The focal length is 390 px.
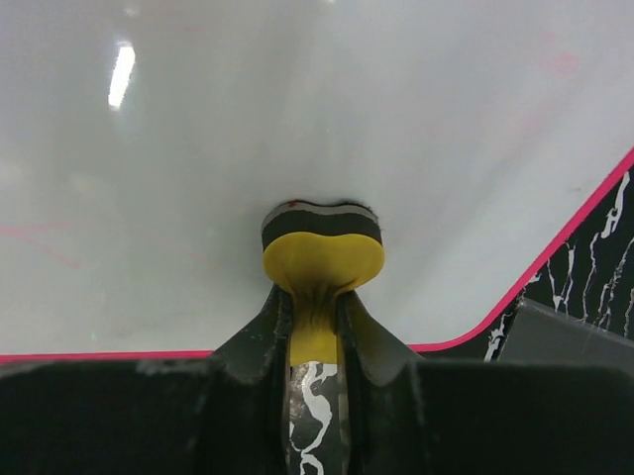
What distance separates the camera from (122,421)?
3.1 centimetres

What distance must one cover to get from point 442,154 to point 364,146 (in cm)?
2.8

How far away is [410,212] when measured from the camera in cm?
14.4

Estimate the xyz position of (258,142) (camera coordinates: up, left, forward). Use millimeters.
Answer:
(30, 19, 118)

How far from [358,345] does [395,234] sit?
0.070m

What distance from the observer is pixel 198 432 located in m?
0.037

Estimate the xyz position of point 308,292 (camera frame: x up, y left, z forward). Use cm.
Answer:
(-1.6, 0.4, 12.5)

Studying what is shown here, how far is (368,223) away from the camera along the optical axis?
0.123 m

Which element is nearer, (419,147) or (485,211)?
(419,147)

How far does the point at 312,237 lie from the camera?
0.114 m

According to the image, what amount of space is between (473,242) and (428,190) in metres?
0.039

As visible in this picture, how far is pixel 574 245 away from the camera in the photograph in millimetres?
277

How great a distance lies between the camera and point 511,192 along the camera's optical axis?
0.148m

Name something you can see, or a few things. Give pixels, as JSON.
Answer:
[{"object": "board", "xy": [40, 242]}]

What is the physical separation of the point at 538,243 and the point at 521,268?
15mm

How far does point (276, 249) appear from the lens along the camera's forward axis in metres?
0.115

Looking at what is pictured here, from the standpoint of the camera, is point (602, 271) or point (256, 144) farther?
point (602, 271)
